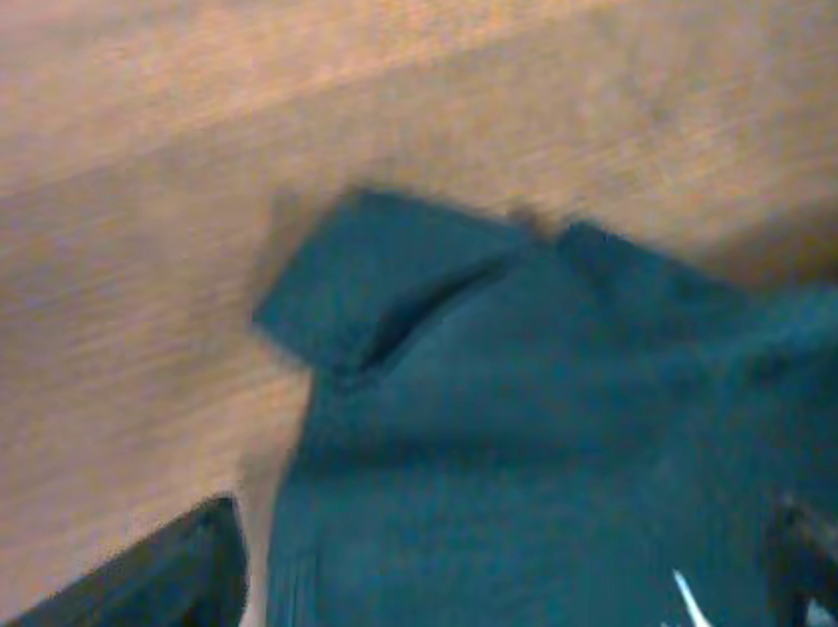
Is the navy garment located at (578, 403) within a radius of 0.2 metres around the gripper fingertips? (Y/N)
Y.
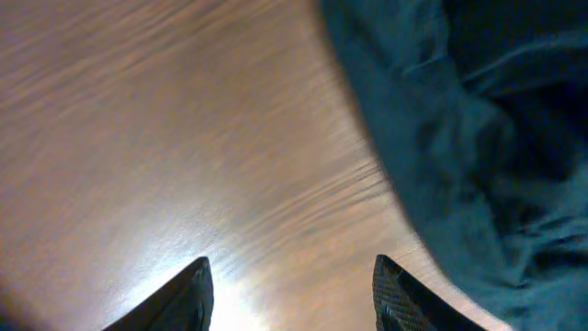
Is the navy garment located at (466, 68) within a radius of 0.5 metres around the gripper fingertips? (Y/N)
Y.
